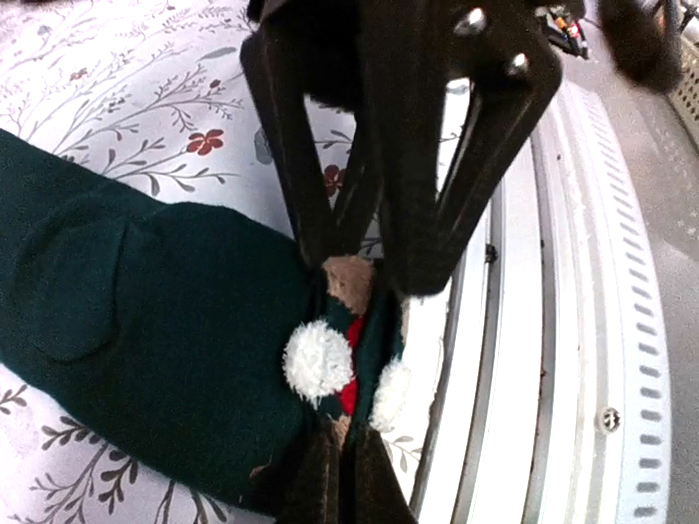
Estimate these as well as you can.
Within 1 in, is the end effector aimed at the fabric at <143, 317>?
No

